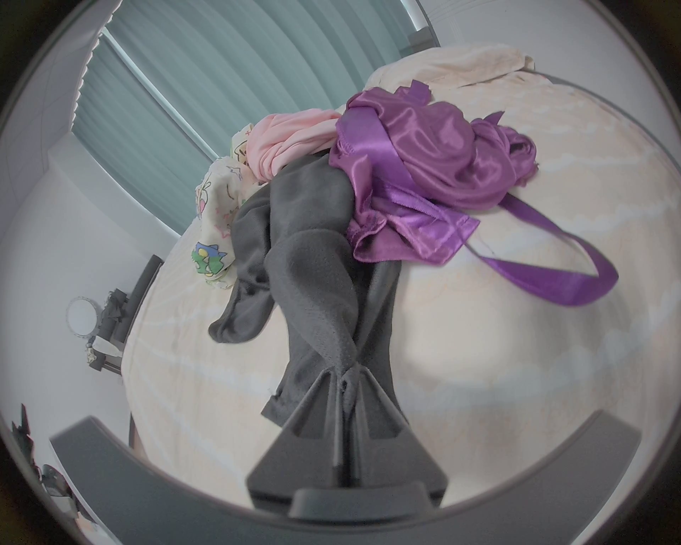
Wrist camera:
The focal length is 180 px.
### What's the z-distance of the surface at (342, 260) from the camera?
roughly 10.1 cm

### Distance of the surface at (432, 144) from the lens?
roughly 10.1 cm

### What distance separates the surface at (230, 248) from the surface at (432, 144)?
roughly 22.1 cm

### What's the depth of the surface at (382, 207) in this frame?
roughly 12.7 cm

